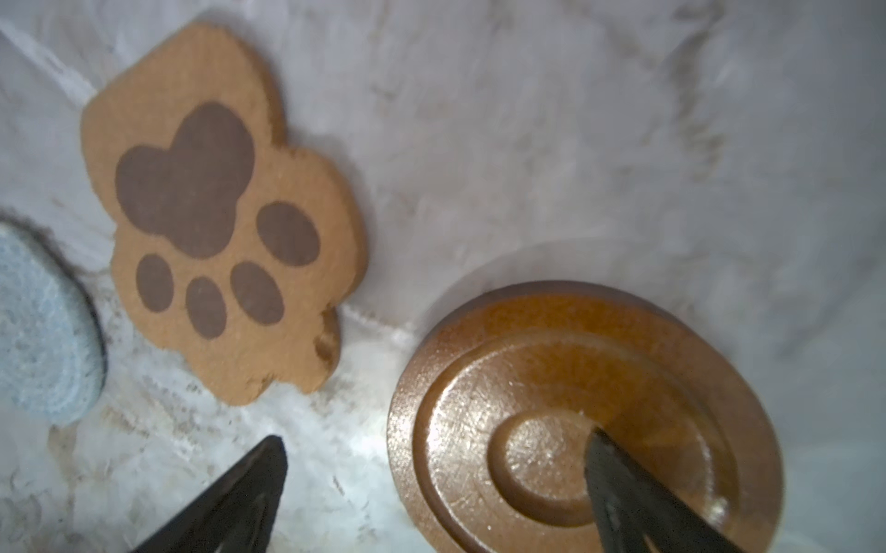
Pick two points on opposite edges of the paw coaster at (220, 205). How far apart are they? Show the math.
True span ≈ 12.3 cm
Opposite edges: (117, 78), (327, 377)
Span in pixels = √((327 − 117)² + (377 − 78)²) = 365 px
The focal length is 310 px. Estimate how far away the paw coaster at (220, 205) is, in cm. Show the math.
Depth = focal length × true span ÷ span in pixels = 310 × 12.3 ÷ 365 = 10.4 cm
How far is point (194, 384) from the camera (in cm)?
14.4
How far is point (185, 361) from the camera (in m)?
0.142
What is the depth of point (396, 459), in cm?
10.8
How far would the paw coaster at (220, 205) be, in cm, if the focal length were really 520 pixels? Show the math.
Depth = focal length × true span ÷ span in pixels = 520 × 12.3 ÷ 365 = 17.5 cm
